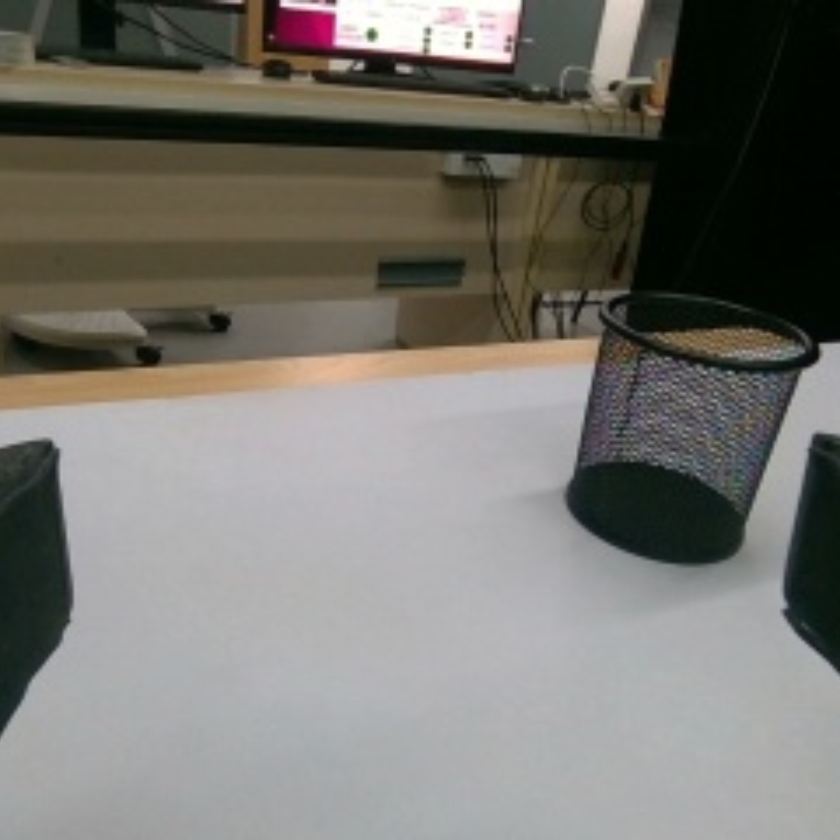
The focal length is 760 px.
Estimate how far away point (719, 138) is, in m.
1.38
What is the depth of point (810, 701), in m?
0.27
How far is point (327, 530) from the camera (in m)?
0.34
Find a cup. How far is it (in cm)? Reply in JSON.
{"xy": [698, 365], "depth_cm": 29.7}
